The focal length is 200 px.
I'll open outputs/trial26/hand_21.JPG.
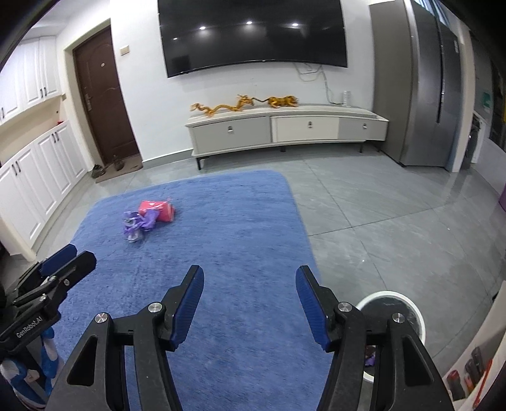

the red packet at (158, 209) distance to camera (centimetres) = 34
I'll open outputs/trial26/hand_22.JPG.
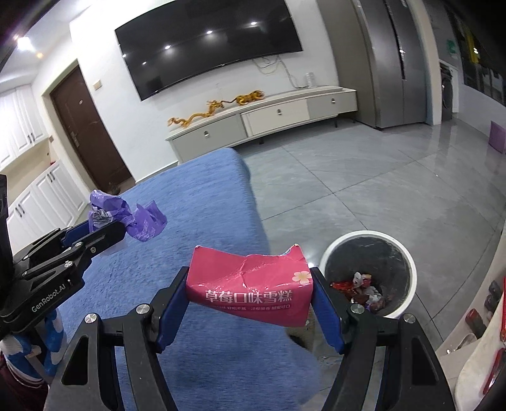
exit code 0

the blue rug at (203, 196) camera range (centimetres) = 37
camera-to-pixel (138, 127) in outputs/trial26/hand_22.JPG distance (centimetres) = 145
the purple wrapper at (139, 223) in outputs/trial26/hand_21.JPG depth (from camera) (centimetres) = 33
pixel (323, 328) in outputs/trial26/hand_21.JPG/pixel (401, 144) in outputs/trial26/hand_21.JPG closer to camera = pixel (323, 328) in outputs/trial26/hand_21.JPG
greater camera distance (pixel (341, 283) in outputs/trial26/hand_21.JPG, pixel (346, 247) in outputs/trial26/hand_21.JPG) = pixel (346, 247) in outputs/trial26/hand_21.JPG
